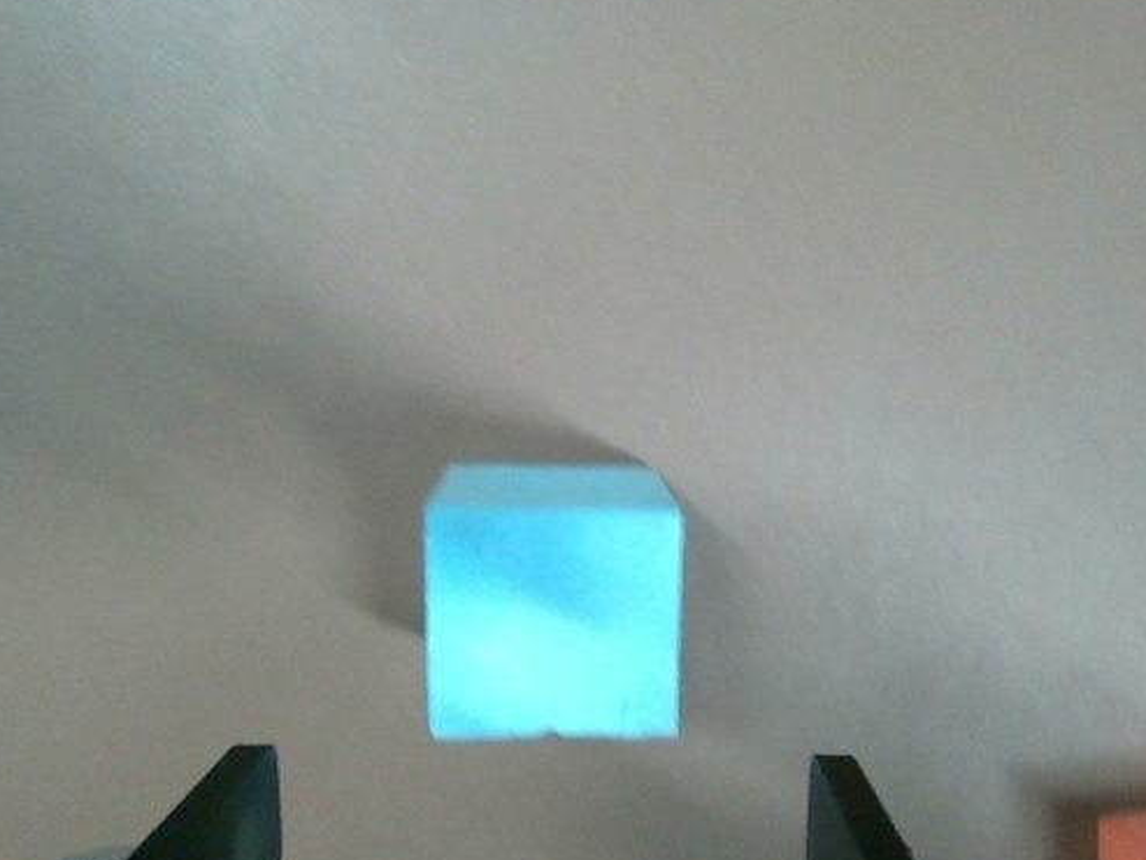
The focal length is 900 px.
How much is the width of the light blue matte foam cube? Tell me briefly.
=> Somewhere near 0.061 m.
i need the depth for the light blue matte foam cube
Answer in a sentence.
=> That's 0.216 m.
